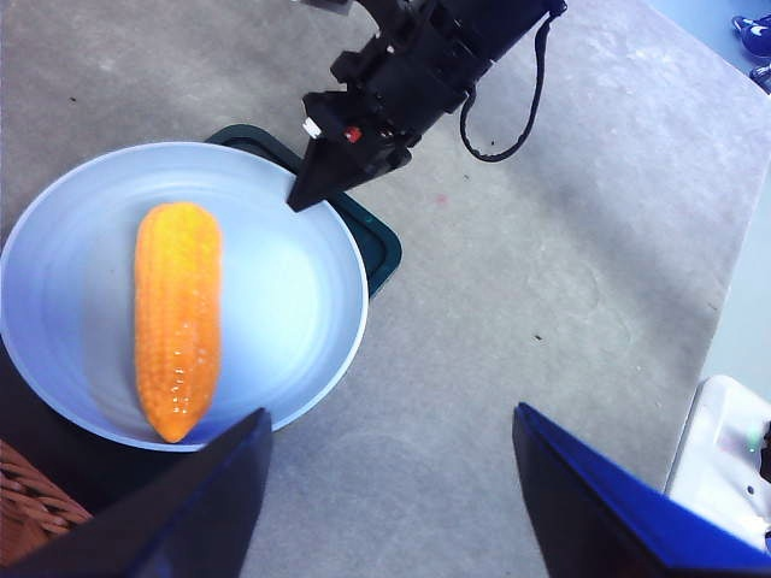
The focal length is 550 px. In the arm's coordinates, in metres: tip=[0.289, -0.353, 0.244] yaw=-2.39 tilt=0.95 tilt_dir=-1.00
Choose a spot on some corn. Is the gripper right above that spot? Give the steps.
Corn: pixel (177, 273)
Going straight down, the gripper lands at: (300, 555)
Gap right in the picture ~ -0.088 m
Gap up in the picture ~ 0.133 m
Picture right, in the arm's axes = (cos(yaw), sin(yaw)) = (cos(-2.39), sin(-2.39)) = (-0.731, -0.683)
Picture up, in the arm's axes = (-sin(yaw), cos(yaw)) = (0.683, -0.731)
Move = gap right * picture right + gap up * picture up = -0.088 * (-0.731, -0.683) + 0.133 * (0.683, -0.731) = (0.155, -0.037) m
Target = tip + move = (0.289, -0.353) + (0.155, -0.037) = (0.444, -0.390) m
Distance to move = sqrt(0.155**2 + (-0.037)**2) = 0.159 m
Lined up (within 0.02 m)? 0.159 >= 0.02, so no
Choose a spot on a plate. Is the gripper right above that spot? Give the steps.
Plate: pixel (293, 319)
Going straight down, the gripper lands at: (300, 555)
Gap right in the picture ~ -0.020 m
Gap up in the picture ~ 0.137 m
Picture right, in the arm's axes = (cos(yaw), sin(yaw)) = (cos(-2.39), sin(-2.39)) = (-0.731, -0.683)
Picture up, in the arm's axes = (-sin(yaw), cos(yaw)) = (0.683, -0.731)
Move = gap right * picture right + gap up * picture up = -0.020 * (-0.731, -0.683) + 0.137 * (0.683, -0.731) = (0.108, -0.086) m
Target = tip + move = (0.289, -0.353) + (0.108, -0.086) = (0.397, -0.439) m
Distance to move = sqrt(0.108**2 + (-0.086)**2) = 0.138 m
Lined up (within 0.02 m)? 0.138 >= 0.02, so no
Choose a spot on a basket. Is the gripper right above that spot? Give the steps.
Basket: pixel (39, 512)
Going straight down, the gripper lands at: (300, 555)
Gap right in the picture ~ -0.118 m
Gap up in the picture ~ 0.005 m
Picture right, in the arm's axes = (cos(yaw), sin(yaw)) = (cos(-2.39), sin(-2.39)) = (-0.731, -0.683)
Picture up, in the arm's axes = (-sin(yaw), cos(yaw)) = (0.683, -0.731)
Move = gap right * picture right + gap up * picture up = -0.118 * (-0.731, -0.683) + 0.005 * (0.683, -0.731) = (0.090, 0.077) m
Target = tip + move = (0.289, -0.353) + (0.090, 0.077) = (0.379, -0.276) m
Distance to move = sqrt(0.090**2 + 0.077**2) = 0.118 m
Lined up (within 0.02 m)? 0.118 >= 0.02, so no
